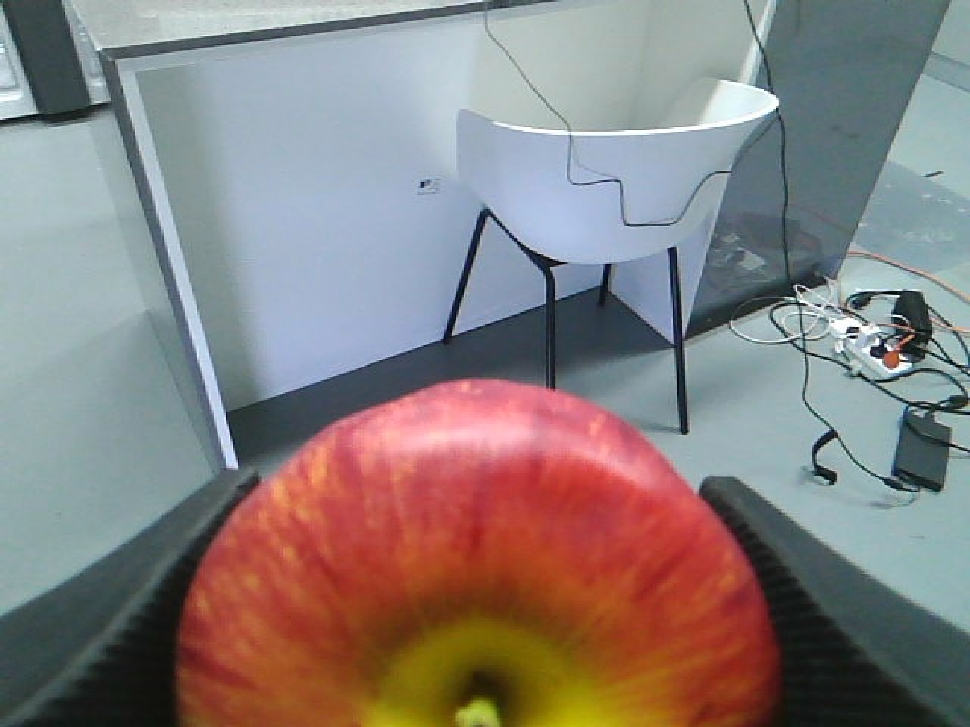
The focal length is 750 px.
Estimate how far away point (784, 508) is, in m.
1.540
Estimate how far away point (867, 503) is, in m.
1.605
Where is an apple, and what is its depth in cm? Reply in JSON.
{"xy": [478, 517], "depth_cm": 8.5}
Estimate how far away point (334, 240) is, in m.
1.607
